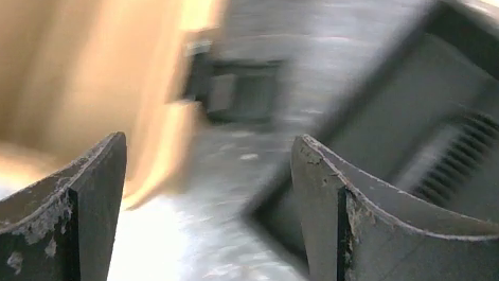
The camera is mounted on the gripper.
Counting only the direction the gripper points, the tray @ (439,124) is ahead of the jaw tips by 14.0 centimetres.
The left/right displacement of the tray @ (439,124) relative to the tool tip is 21.6 centimetres to the right.
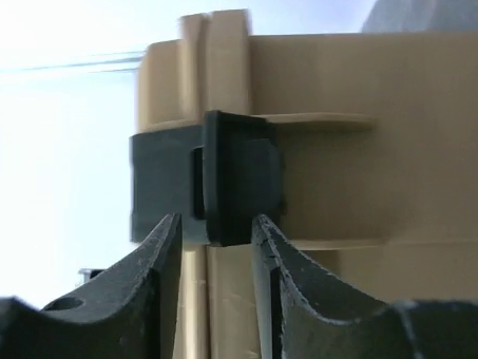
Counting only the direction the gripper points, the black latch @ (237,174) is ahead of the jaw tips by 2.1 centimetres.
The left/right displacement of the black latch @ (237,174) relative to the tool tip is 0.9 centimetres to the right.
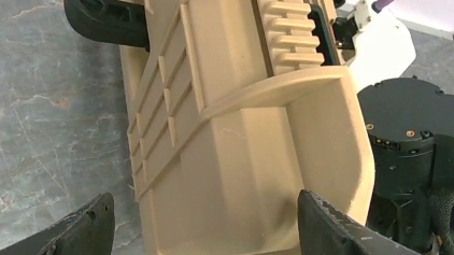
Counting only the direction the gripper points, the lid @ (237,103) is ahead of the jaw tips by 3.2 centimetres.
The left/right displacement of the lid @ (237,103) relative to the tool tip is 1.2 centimetres to the right.
